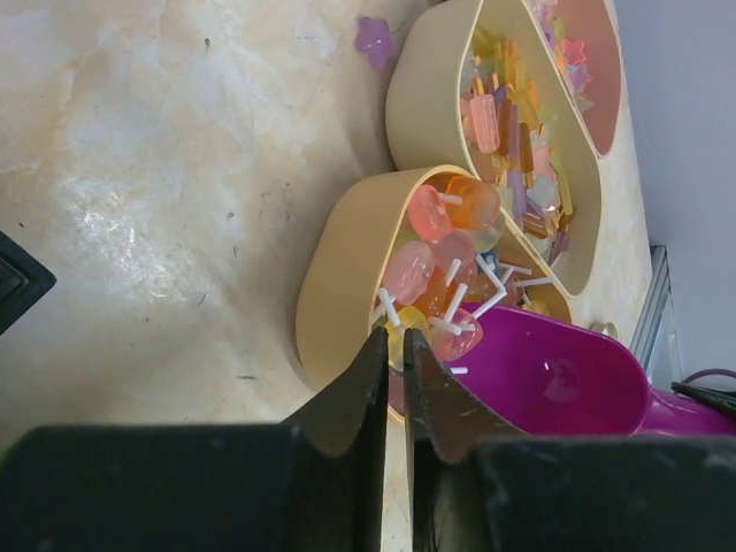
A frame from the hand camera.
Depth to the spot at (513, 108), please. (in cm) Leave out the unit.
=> 25.5
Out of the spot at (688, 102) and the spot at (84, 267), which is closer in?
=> spot at (84, 267)
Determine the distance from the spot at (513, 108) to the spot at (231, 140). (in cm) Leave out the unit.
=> 15.5
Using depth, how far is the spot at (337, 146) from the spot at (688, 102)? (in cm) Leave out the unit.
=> 53.7
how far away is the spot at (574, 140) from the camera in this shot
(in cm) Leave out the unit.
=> 30.7
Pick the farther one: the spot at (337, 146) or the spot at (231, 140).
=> spot at (337, 146)
